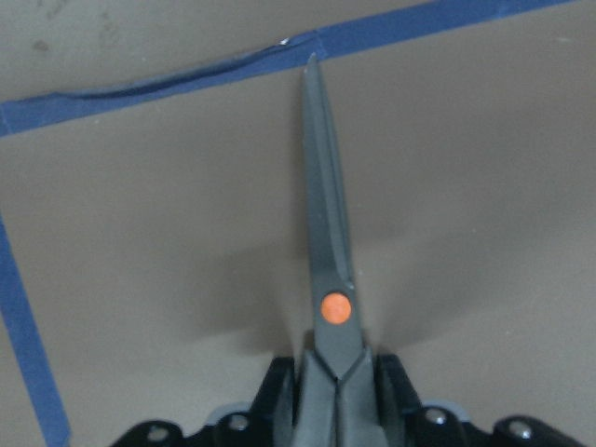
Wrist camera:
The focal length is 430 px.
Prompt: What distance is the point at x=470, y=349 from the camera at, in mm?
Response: 154 mm

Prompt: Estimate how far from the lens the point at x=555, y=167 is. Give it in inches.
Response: 5.8 in

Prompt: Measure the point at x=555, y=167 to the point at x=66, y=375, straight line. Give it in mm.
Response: 182 mm

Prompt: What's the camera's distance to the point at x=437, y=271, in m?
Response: 0.150 m

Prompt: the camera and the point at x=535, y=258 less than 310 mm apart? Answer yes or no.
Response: yes

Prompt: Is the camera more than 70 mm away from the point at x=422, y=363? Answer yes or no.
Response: yes

